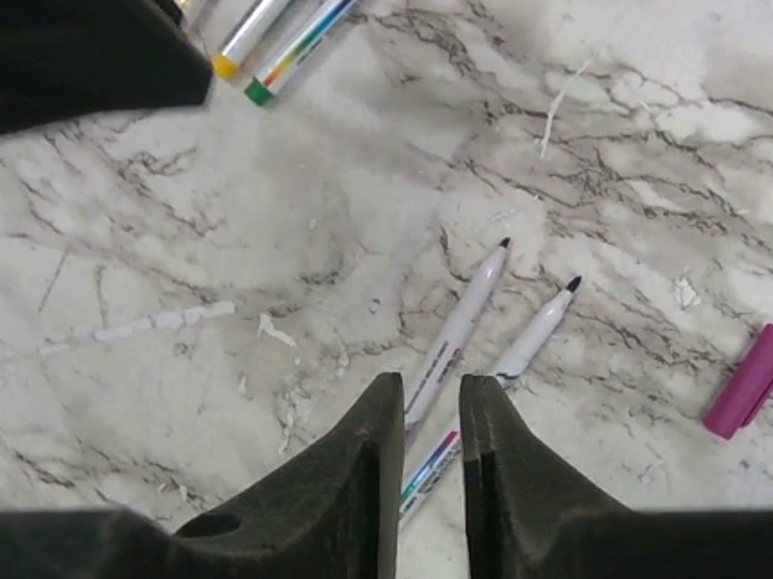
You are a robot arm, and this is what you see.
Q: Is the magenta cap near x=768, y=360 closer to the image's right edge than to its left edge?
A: Yes
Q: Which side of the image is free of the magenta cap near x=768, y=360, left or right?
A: Left
